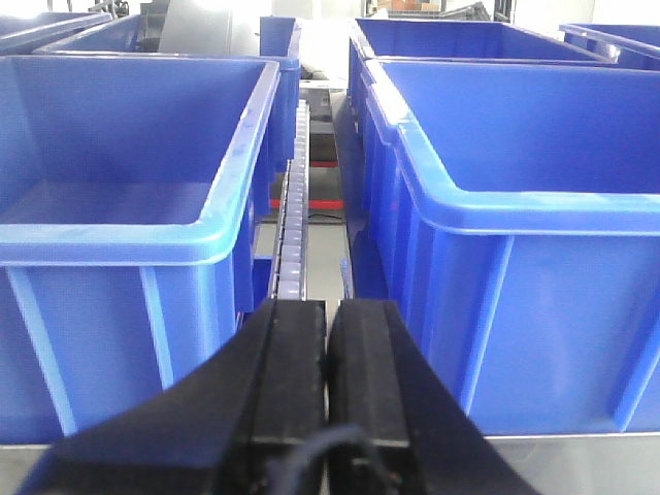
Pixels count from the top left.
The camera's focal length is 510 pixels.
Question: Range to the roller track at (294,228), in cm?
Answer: about 62 cm

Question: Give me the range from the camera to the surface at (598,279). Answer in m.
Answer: about 0.27 m

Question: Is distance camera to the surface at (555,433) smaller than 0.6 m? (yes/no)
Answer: yes

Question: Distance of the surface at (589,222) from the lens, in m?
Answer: about 0.25 m

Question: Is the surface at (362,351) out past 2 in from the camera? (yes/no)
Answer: yes

